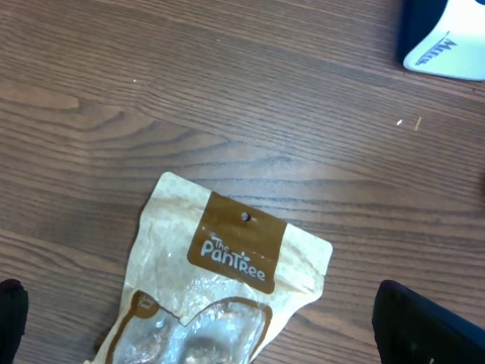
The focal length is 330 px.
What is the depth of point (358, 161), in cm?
28.8
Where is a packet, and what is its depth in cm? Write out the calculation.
Pixel: (227, 267)
Endpoints: (127, 268), (282, 327)
Span in the image = √((282 − 127)² + (327 − 268)²) = 166 px
Real span ≈ 13.7 cm
Distance = focal length × real span ÷ span in the image = 330 × 13.7 ÷ 166 = 27.2 cm
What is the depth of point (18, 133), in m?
0.281
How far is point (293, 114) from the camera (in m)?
0.289
